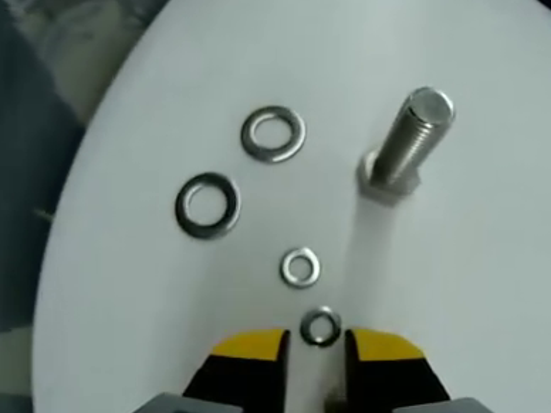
The z-distance from the camera to point <304, 83> is 7 in.
The z-distance from the camera to point <452, 315> is 5 in.
The z-distance from the camera to point <344, 383> is 5 in.
The z-distance from the camera to point <352, 341> is 4 in.
The z-distance from the camera to point <97, 351> is 5 in.
The z-distance from the camera to point <335, 145> is 6 in.
Point <240, 108> appears at a camera distance of 7 in.
